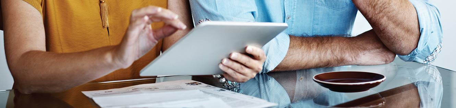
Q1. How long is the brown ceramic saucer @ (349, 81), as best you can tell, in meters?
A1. I'd say 0.140 meters.

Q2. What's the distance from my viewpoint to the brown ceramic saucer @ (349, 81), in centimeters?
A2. Close to 125.8 centimeters.

